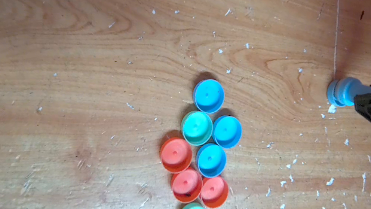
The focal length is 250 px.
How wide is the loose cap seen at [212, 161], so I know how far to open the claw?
1 inch
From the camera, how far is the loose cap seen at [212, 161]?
9 inches
